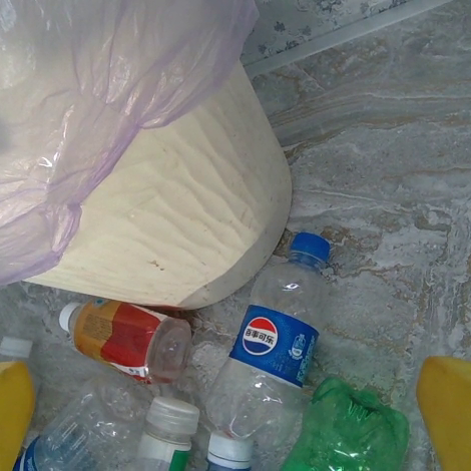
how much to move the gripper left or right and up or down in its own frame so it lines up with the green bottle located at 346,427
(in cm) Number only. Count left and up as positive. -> [-7.3, -13.3]
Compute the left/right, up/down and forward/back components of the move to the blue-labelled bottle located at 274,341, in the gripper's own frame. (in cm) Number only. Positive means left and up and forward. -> [-3.5, -11.0, 14.0]
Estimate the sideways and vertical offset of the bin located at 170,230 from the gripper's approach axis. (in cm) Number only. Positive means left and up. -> [3.0, -2.5]
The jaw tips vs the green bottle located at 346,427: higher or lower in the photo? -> higher
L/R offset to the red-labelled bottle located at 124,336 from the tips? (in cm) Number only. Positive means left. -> 8.0
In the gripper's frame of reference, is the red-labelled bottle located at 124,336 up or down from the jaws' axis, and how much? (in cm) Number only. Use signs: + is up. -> -14.4
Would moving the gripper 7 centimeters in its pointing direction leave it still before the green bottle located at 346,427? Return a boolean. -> true
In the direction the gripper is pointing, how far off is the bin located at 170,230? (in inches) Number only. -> 5.4
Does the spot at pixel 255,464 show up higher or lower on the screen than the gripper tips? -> lower
